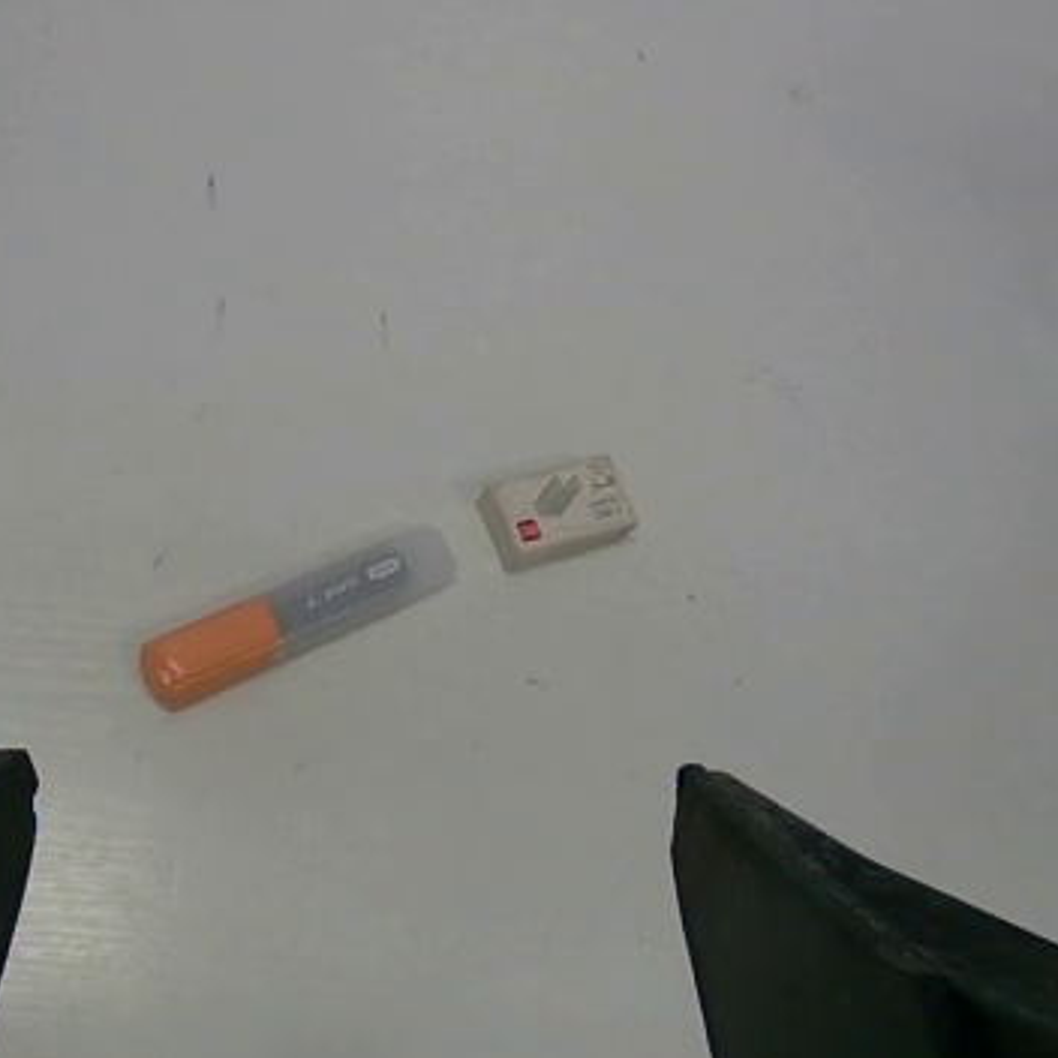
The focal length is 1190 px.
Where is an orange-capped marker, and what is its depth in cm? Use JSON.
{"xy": [290, 614], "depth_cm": 40.4}
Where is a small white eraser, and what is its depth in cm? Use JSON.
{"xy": [560, 512], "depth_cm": 44.0}
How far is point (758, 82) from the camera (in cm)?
56.1
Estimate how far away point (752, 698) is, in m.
0.46
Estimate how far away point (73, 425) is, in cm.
41.6
